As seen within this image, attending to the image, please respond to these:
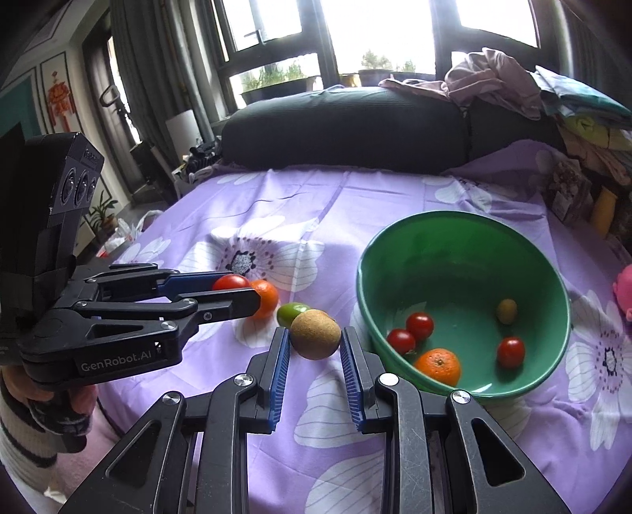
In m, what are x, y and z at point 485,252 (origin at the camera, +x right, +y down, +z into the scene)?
(0.197, -0.022, 0.231)

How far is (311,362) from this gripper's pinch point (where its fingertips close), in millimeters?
96

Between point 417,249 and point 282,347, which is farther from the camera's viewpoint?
point 417,249

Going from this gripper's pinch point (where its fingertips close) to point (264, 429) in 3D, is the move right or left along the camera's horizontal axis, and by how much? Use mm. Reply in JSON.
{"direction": "left", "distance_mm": 17}

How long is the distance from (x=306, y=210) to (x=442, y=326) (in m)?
0.29

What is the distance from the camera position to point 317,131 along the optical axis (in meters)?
0.57

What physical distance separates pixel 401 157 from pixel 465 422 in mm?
581

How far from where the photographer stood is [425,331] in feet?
0.68

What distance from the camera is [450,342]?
0.21 meters

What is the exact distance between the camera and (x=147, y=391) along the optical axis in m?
0.19

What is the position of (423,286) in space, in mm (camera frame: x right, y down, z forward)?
(125, 17, 261)

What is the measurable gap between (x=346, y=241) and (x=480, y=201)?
284mm

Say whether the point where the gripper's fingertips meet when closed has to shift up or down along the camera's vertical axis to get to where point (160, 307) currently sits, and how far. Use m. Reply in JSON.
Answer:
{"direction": "up", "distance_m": 0.020}

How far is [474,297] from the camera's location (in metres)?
0.23

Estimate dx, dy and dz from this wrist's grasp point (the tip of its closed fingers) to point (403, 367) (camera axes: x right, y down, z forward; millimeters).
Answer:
(53, 21, 3)

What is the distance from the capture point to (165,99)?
0.95 m

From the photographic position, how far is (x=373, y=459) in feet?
0.42

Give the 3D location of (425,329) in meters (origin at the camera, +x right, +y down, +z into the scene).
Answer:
(0.103, 0.054, 0.207)

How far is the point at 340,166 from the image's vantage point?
0.57m

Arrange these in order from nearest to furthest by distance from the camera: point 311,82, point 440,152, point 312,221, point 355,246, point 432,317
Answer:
1. point 432,317
2. point 355,246
3. point 312,221
4. point 440,152
5. point 311,82

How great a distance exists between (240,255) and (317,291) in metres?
0.13

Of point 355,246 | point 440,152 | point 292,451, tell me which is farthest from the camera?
point 440,152

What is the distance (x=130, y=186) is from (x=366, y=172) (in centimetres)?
255.6

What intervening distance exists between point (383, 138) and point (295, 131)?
24.3cm

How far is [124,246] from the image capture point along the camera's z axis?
773mm

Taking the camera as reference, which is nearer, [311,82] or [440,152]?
[440,152]

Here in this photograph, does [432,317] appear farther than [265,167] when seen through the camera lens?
No
